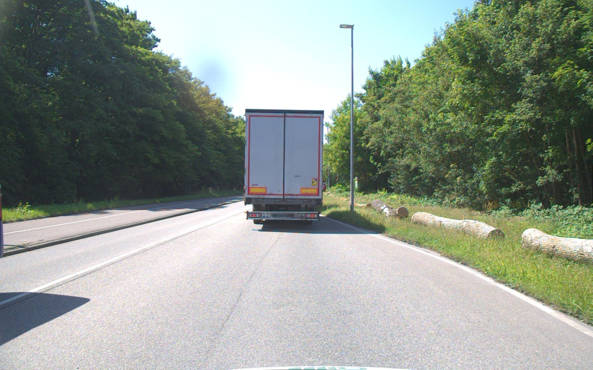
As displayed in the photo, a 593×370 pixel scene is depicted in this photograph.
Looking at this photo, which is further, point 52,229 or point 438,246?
point 52,229

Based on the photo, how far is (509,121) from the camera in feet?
64.2

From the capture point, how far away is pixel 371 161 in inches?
1970

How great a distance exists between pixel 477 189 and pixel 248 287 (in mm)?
17313

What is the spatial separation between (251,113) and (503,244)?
8.41 m

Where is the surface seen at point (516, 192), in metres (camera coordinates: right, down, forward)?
(11.71, 0.53, 27.18)

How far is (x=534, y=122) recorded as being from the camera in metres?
20.4

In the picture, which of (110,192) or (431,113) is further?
(110,192)

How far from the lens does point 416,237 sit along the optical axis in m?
12.8

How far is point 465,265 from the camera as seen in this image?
927 cm

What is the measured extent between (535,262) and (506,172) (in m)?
19.0

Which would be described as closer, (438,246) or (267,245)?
(438,246)

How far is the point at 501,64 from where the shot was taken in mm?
20338

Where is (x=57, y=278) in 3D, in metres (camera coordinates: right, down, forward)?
(-4.00, 1.51, 8.20)

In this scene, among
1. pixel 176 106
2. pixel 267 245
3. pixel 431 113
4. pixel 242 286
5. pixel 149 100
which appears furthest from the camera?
pixel 176 106

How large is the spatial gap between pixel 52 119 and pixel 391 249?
101 feet

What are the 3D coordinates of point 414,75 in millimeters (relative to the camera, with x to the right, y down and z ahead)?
(7981, -7197, 35216)

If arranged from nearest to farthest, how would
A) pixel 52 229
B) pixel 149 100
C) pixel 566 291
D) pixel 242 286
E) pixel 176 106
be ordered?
pixel 566 291 → pixel 242 286 → pixel 52 229 → pixel 149 100 → pixel 176 106

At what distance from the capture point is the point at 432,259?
33.0ft

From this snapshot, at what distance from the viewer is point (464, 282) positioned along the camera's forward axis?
773 cm

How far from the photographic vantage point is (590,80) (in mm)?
16383

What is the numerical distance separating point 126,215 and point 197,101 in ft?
142

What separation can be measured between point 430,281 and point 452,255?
2747mm
